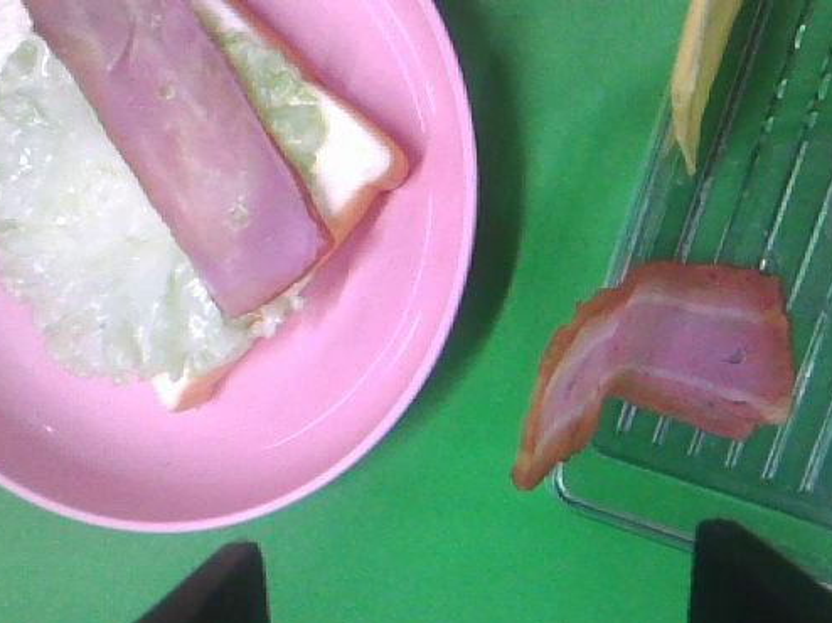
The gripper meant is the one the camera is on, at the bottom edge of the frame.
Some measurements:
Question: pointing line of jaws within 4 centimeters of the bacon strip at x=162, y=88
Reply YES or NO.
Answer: NO

